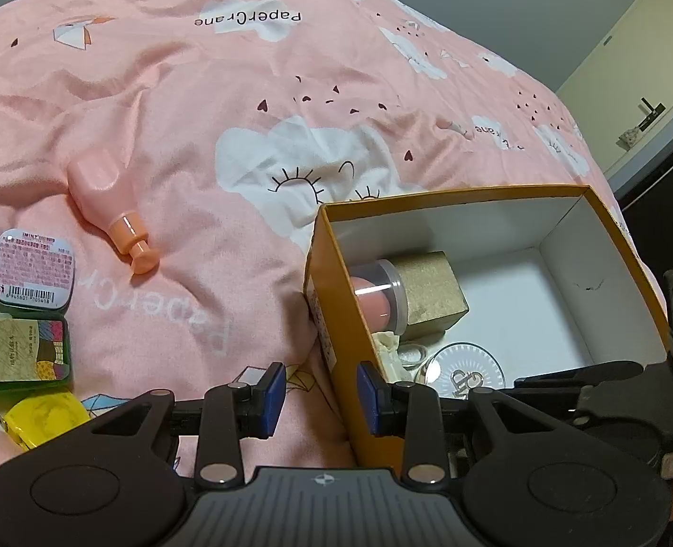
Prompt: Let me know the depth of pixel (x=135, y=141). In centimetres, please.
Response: 25.1 centimetres.

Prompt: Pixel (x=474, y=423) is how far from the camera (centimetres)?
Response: 8.4 centimetres.

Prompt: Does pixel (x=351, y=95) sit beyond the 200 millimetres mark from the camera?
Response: Yep.

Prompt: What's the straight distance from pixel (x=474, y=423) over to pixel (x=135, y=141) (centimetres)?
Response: 30.7 centimetres.

